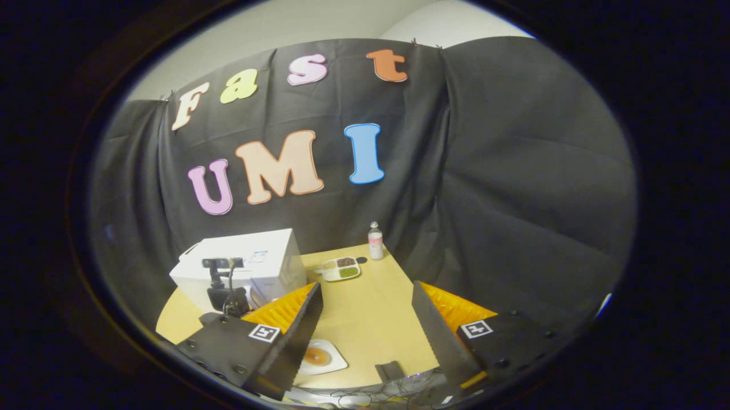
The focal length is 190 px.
From the camera, the spot at pixel <422, 162> is more distant than the spot at pixel <410, 322> by 41.1 cm.
Straight-line distance, the spot at pixel <419, 205> to the spot at pixel <363, 153>: 40.5 cm.
When the spot at pixel <363, 153> and the spot at pixel <353, 242> are compared by distance to the camera, the closer is the spot at pixel <363, 153>.
Looking at the spot at pixel <421, 338> and the spot at pixel <406, 212>, the one further back is the spot at pixel <406, 212>.
The segment joining the spot at pixel <421, 338> and the spot at pixel <410, 322> has a length of 7.3 cm.
The distance from the camera to the spot at pixel <419, 205> is 90.2 cm.
In the real scene, the spot at pixel <422, 162> and the spot at pixel <406, 212> are separated by 29.7 cm, point to point.
